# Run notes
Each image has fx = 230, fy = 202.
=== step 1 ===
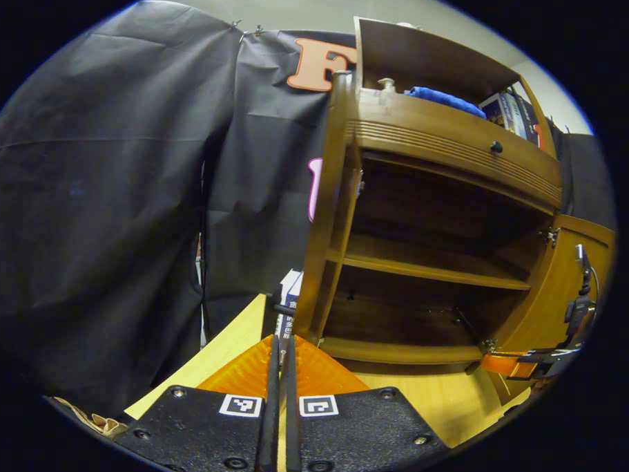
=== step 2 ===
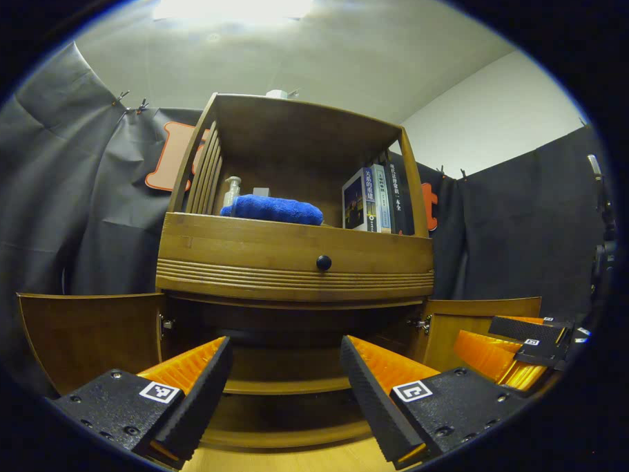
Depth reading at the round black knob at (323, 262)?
0.360 m.
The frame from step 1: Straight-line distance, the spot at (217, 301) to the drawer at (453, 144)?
0.867 m.
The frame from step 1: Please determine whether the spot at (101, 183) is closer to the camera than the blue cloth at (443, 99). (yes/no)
Yes.
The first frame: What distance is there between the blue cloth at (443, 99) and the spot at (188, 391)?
0.588 m.
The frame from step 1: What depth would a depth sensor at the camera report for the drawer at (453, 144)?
0.308 m.
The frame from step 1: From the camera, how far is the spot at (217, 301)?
0.724 m.
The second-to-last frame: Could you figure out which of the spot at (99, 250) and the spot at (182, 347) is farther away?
The spot at (182, 347).
